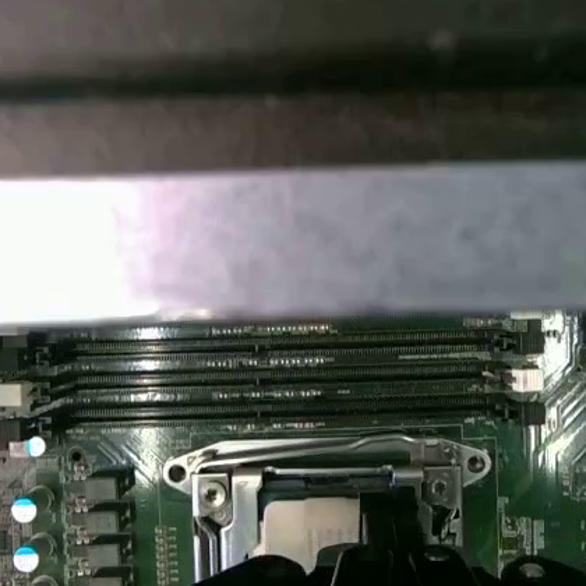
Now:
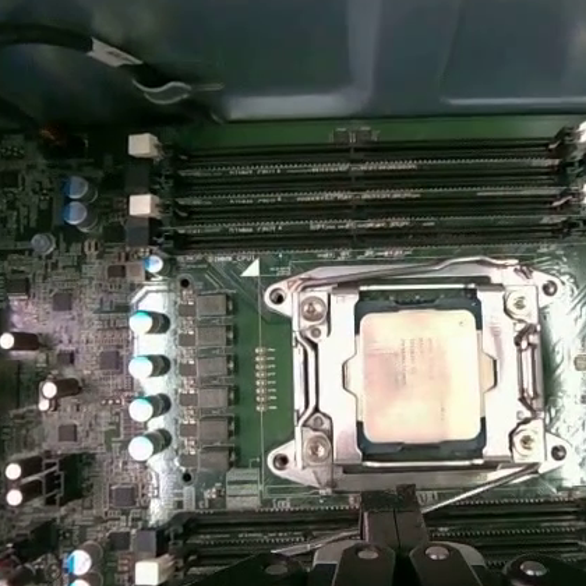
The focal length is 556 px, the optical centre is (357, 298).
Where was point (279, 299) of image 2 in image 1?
[179, 476]
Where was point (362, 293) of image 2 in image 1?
[267, 476]
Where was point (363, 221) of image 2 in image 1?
[270, 392]
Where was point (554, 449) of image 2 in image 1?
out of view
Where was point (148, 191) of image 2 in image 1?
[18, 376]
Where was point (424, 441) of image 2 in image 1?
out of view
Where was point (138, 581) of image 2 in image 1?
out of view
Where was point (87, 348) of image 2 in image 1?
out of view
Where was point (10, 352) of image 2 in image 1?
out of view
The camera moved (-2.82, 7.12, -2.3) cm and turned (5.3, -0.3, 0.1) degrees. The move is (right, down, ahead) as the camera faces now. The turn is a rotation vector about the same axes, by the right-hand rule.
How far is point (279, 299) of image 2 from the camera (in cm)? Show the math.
In image 1: (179, 476)
Lens distortion: small
Without the rotation = (179, 476) rotated by (-5.3, 0.3, -0.1) degrees = (176, 535)
Parallax in y = 535 - 299 = 236 px
Pixels from centre = 535 - 298 = 237 px
Depth = (focal length × move down - pixels from centre × move ahead) / parallax = (556 × 7.12 - 237 × (-2.3)) / 236 = (3958.72 - (-545.1)) / 236 = 4503.82 / 236 = 19.1 cm
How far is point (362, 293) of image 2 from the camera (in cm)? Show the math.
In image 1: (267, 476)
Lens distortion: small
Without the rotation = (267, 476) rotated by (-5.3, 0.3, -0.1) degrees = (267, 535)
Parallax in y = 535 - 293 = 242 px
Pixels from centre = 535 - 298 = 237 px
Depth = (focal length × move down - pixels from centre × move ahead) / parallax = (556 × 7.12 - 237 × (-2.3)) / 242 = (3958.72 - (-545.1)) / 242 = 4503.82 / 242 = 18.6 cm
